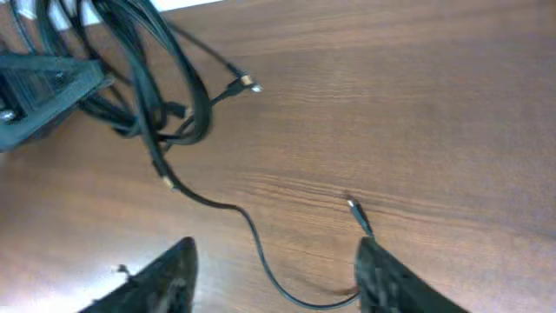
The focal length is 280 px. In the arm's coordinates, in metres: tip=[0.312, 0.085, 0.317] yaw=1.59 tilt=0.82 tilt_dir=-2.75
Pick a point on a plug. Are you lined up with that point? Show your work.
Plug: at (355, 209)
Spot straight below the gripper: (361, 252)
Gap right in the image ≈ -0.003 m
Gap up in the image ≈ 0.057 m
Image right, in the arm's axes = (cos(yaw), sin(yaw)) = (cos(1.59), sin(1.59)) = (-0.019, 1.000)
Image up, in the arm's axes = (-sin(yaw), cos(yaw)) = (-1.000, -0.019)
Move = gap right × image right + gap up × image up = -0.003 × (-0.019, 1.000) + 0.057 × (-1.000, -0.019) = (-0.057, -0.004) m
Target = tip + move = (0.312, 0.085) + (-0.057, -0.004) = (0.255, 0.081) m
Distance to move = √((-0.057)² + (-0.004)²) = 0.057 m
Lined up (within 0.02 m)? 0.057 ≥ 0.02, so no
